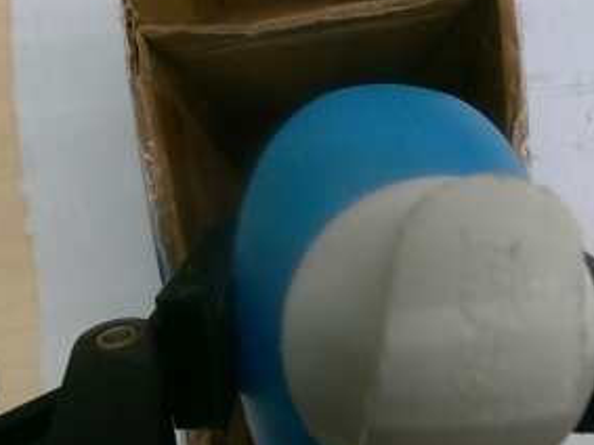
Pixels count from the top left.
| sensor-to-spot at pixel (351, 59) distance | 15.7 cm |
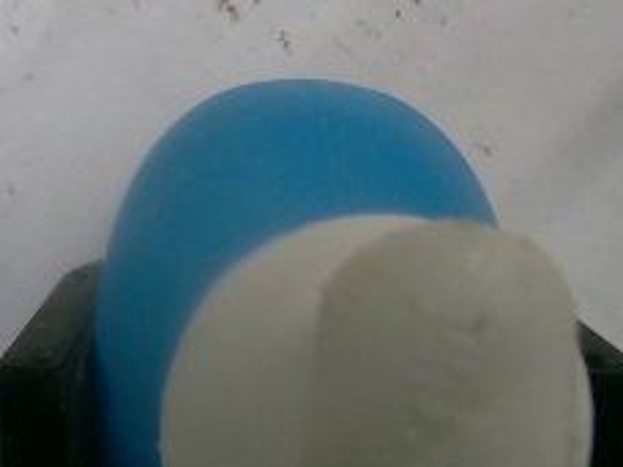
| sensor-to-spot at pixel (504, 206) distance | 24.7 cm |
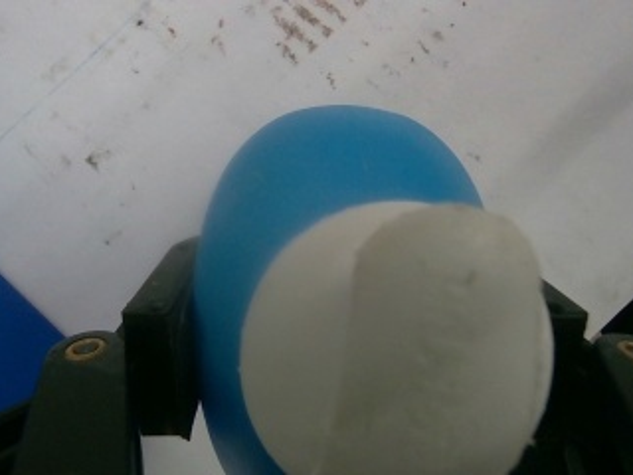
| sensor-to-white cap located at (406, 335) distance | 5.6 cm |
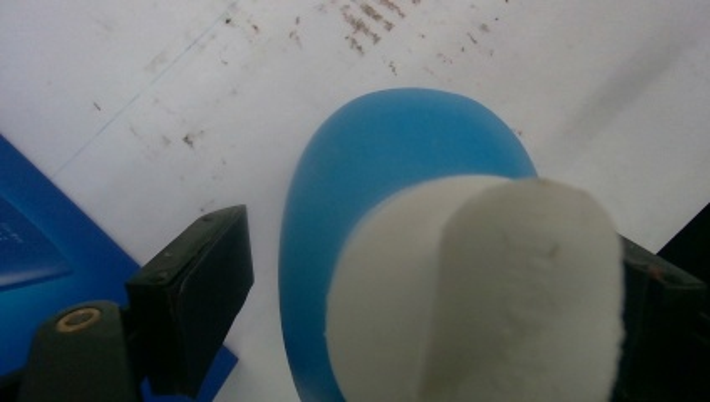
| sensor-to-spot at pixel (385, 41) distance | 22.2 cm |
